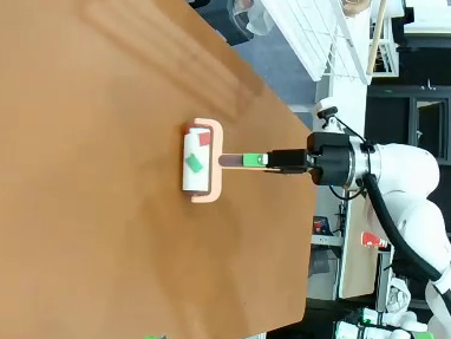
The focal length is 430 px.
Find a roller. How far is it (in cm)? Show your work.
Pixel: (204, 160)
Endpoints: (184, 160), (266, 162)
Span in pixels = √((266 − 184)² + (162 − 160)²) = 82 px
Real span ≈ 13.1 cm
Distance = focal length × real span / span in pixels = 430 × 13.1 / 82 = 68.7 cm
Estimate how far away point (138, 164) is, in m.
0.564
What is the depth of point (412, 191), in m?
0.710
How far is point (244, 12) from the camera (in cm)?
168.0
